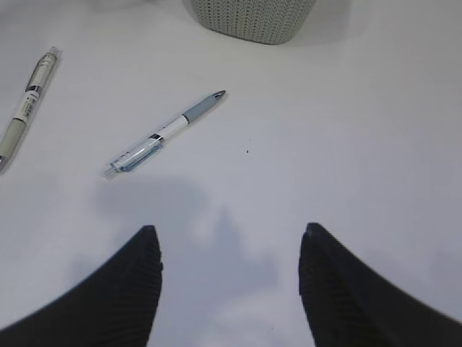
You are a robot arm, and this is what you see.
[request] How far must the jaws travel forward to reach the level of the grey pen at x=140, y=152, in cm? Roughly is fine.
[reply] Roughly 20 centimetres ahead of the tips.
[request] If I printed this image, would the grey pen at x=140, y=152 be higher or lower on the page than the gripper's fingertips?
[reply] In the image, the grey pen at x=140, y=152 appears higher than the gripper's fingertips.
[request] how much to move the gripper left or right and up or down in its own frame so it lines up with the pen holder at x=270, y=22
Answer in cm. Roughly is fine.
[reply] Move 5 centimetres to the right and 5 centimetres up.
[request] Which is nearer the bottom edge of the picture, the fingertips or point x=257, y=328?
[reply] Point x=257, y=328 is closer to the bottom edge than the fingertips.
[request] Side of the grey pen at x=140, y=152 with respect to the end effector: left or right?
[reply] Left!
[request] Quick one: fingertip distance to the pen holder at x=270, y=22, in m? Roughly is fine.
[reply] roughly 0.31 metres
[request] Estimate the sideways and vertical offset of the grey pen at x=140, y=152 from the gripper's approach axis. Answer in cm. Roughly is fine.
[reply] To line the gripper up with the grey pen at x=140, y=152 in its own frame, it should move 8 centimetres to the left and 6 centimetres down.
